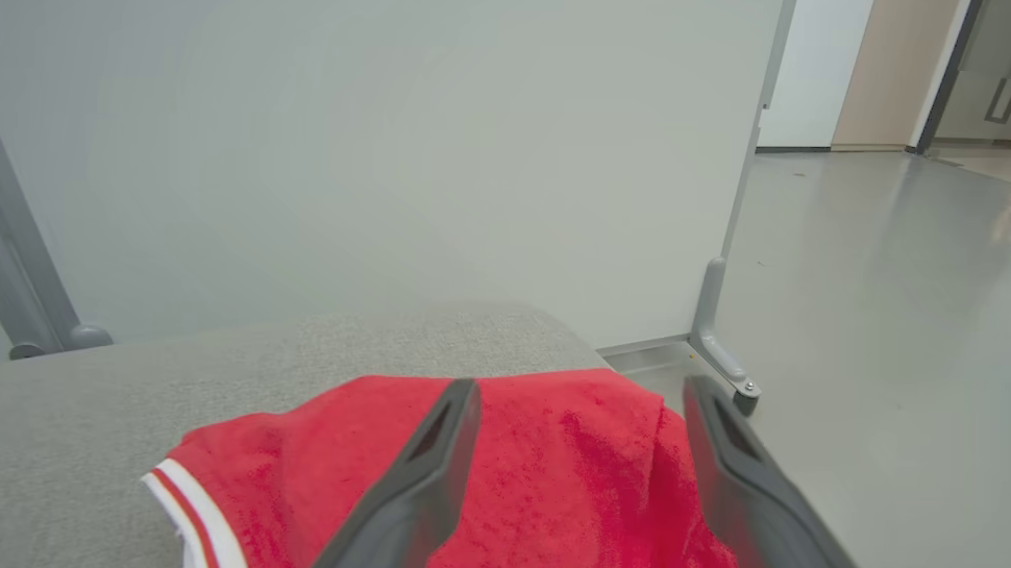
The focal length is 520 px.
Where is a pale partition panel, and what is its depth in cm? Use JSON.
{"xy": [367, 137], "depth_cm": 64.2}
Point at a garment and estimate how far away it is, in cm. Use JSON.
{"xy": [564, 520], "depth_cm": 19.2}
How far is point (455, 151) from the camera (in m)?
0.695
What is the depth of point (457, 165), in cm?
70.7
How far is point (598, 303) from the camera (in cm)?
94.0
